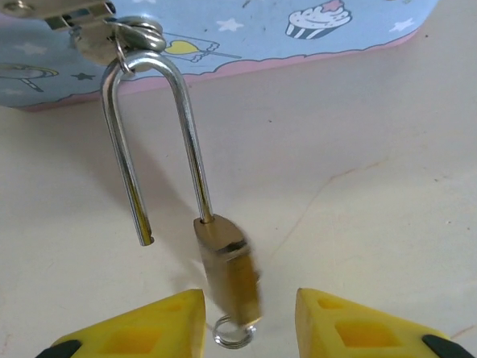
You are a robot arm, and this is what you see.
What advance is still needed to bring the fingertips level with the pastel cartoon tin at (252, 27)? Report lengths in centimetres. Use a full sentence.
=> Only counting the approach direction, the pastel cartoon tin at (252, 27) is forward of the fingertip plane by 2.5 centimetres.
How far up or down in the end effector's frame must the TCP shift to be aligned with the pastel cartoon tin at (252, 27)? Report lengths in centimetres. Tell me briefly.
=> The gripper should go 7.4 centimetres up.
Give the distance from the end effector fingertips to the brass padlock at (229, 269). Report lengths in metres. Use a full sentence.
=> The brass padlock at (229, 269) sits 0.012 metres from the gripper's fingertips.
